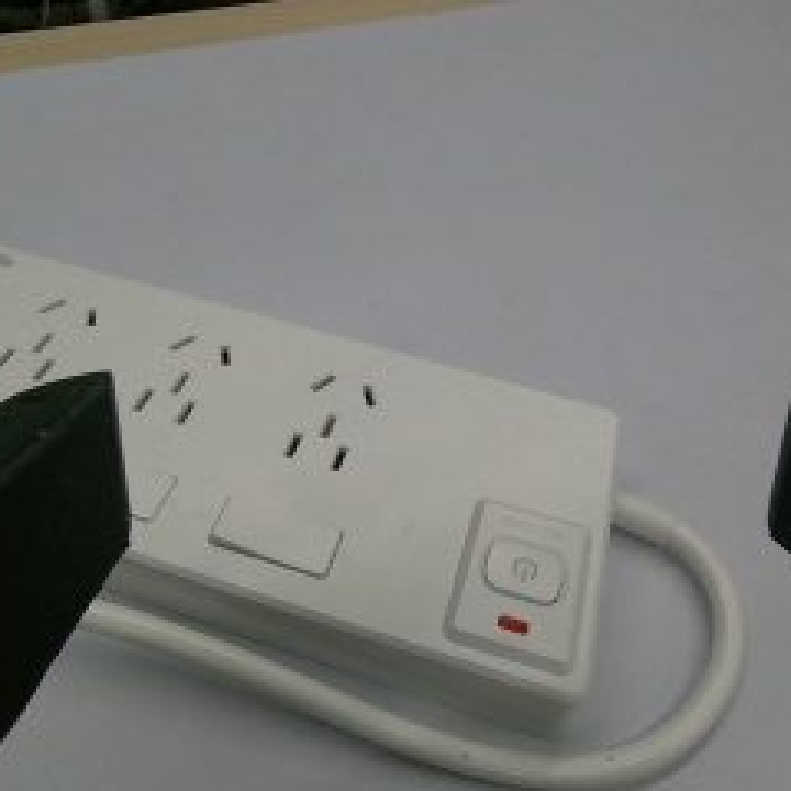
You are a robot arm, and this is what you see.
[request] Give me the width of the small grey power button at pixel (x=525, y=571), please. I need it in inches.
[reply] 0.7 inches
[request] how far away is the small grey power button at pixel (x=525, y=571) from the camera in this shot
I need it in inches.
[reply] 6.5 inches
